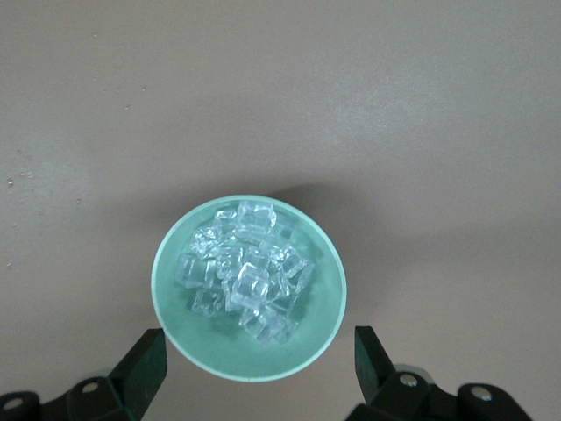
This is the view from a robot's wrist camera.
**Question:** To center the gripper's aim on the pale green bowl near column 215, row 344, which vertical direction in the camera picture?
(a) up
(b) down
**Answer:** (b) down

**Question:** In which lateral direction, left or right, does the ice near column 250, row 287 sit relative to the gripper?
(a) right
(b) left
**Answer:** (b) left

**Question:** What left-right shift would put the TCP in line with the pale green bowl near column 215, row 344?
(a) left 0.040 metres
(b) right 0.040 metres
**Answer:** (a) left 0.040 metres

